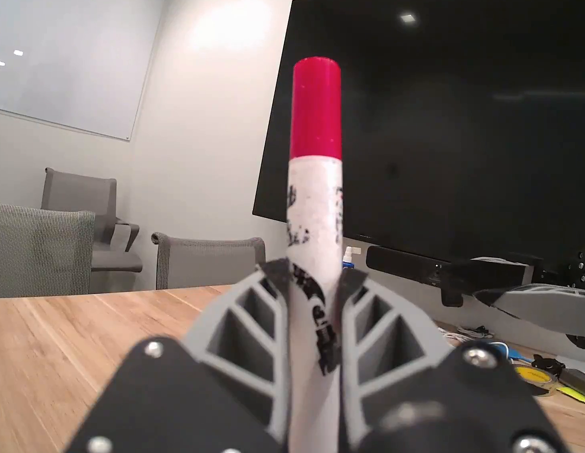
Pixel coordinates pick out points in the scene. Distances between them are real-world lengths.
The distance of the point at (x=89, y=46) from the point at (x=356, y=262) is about 2.1 metres.
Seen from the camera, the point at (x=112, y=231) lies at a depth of 2.5 metres.
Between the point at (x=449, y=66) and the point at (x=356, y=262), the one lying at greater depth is the point at (x=356, y=262).
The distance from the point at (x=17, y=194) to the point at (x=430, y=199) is 2.3 metres.
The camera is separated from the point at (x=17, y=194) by 2.2 metres.
